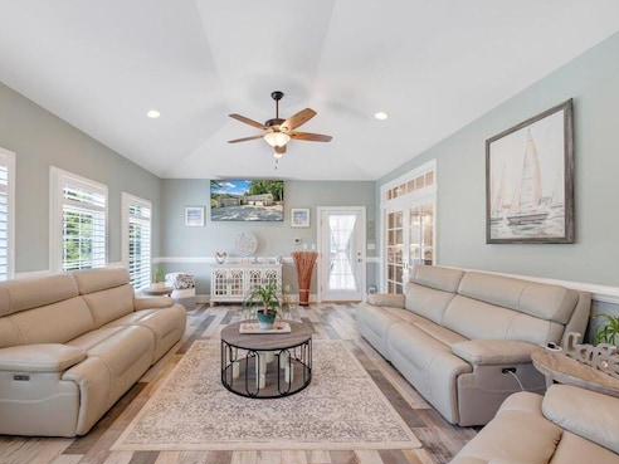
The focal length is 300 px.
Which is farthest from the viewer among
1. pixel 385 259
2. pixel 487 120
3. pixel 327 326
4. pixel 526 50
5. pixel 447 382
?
pixel 385 259

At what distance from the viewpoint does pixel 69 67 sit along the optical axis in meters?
2.55

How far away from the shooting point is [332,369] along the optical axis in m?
3.07

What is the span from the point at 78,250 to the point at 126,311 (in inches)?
37.1

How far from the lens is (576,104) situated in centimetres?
251

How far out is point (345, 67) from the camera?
10.5 feet

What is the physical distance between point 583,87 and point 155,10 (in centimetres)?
328

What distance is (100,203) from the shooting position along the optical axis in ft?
12.6

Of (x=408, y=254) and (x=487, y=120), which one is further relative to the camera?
(x=408, y=254)

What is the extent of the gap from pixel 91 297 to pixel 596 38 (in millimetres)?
4733

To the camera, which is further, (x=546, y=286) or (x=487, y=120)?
(x=487, y=120)

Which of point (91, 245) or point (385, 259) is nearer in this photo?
point (91, 245)

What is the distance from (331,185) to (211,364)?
452cm

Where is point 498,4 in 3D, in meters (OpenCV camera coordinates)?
(1.30, -1.58, 2.32)

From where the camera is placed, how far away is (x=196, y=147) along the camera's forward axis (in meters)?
5.23

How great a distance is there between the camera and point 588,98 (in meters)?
2.43

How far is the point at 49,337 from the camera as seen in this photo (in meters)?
2.22

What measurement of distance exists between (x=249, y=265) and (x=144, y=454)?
4.26 metres

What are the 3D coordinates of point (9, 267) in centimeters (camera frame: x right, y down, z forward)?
(-267, 31, 239)

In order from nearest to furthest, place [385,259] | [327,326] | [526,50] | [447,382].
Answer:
[447,382]
[526,50]
[327,326]
[385,259]

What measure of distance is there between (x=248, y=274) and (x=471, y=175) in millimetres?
4093

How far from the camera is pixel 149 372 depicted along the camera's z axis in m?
2.80

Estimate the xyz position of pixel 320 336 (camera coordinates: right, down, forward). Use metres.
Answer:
(0.12, 1.47, 4.15)
